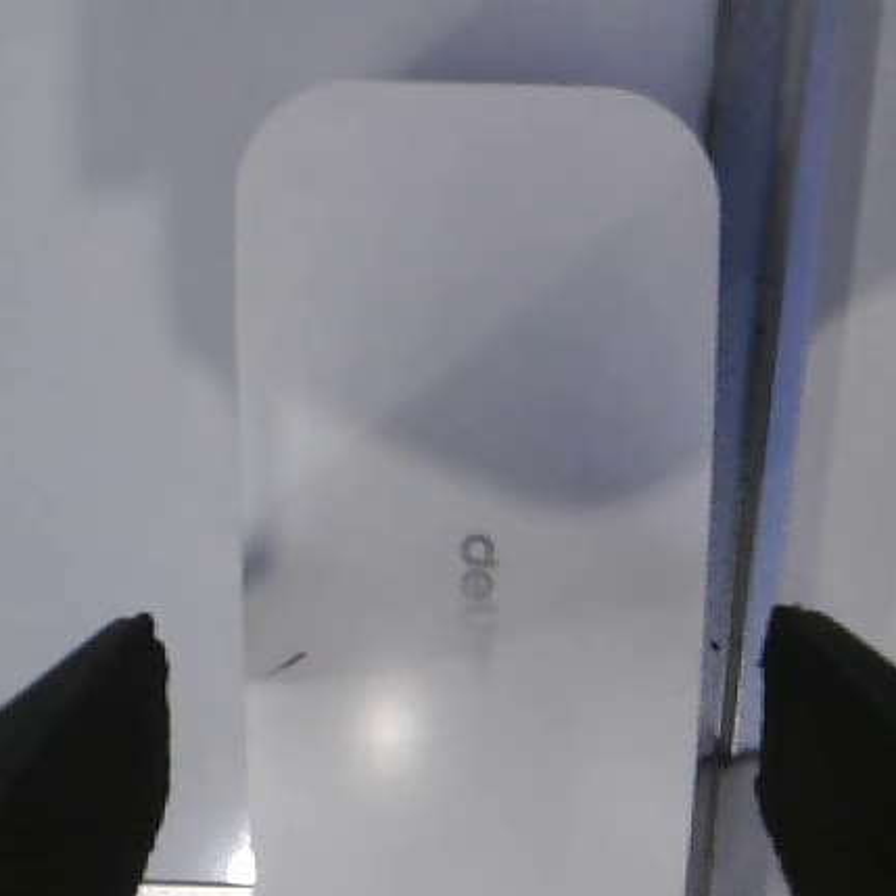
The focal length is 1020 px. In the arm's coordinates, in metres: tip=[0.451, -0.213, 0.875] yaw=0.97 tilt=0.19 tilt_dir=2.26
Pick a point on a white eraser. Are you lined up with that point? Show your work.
White eraser: at (479, 418)
Spot straight below the gripper: (451, 621)
Offset right in the picture ~ 0.004 m
Offset up in the picture ~ 0.027 m
Picture right, in the arm's axes = (cos(yaw), sin(yaw)) = (cos(0.97), sin(0.97)) = (0.565, 0.825)
Picture up, in the arm's axes = (-sin(yaw), cos(yaw)) = (-0.825, 0.565)
Move = offset right * picture right + offset up * picture up = 0.004 * (0.565, 0.825) + 0.027 * (-0.825, 0.565) = (-0.020, 0.019) m
Goal = tip + move = (0.451, -0.213) + (-0.020, 0.019) = (0.431, -0.194) m
Length of the move = sqrt((-0.020)**2 + 0.019**2) = 0.028 m
Lined up (within 0.02 m)? 0.028 >= 0.02, so no
